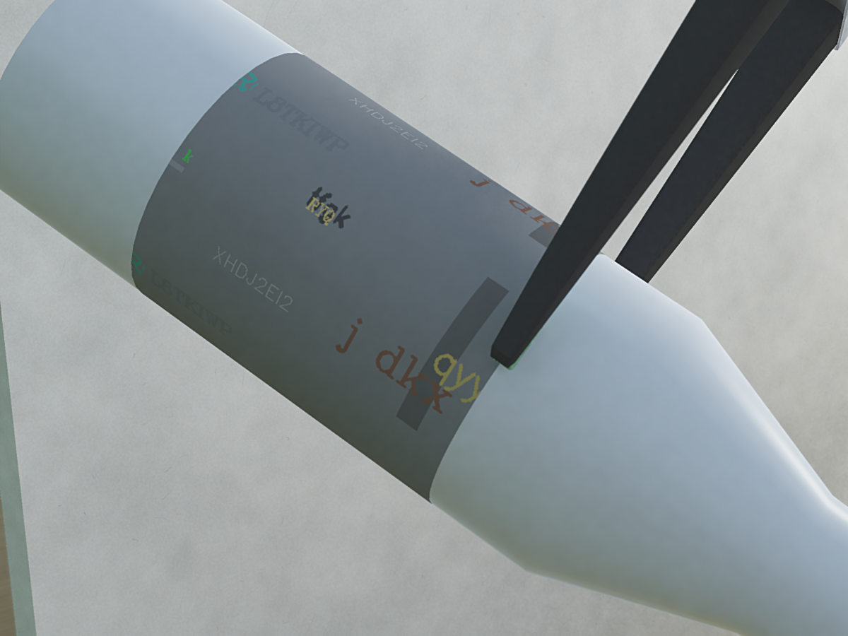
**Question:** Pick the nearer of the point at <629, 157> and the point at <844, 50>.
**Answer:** point at <629, 157>

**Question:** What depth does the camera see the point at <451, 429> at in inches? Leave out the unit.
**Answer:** 11.8

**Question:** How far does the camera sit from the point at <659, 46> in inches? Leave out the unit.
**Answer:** 29.2

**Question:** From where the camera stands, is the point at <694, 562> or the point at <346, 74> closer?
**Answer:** point at <694, 562>

